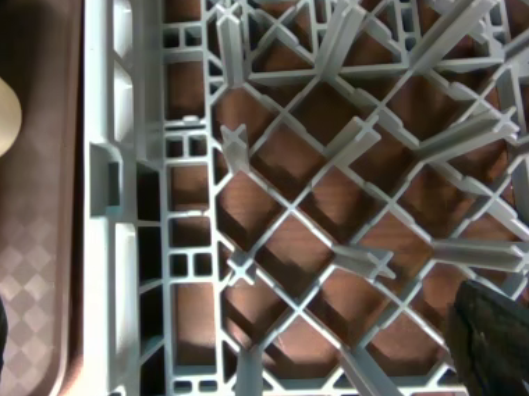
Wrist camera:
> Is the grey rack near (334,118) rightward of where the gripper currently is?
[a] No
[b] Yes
[b]
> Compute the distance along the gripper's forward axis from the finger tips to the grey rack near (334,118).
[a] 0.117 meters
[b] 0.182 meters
[b]
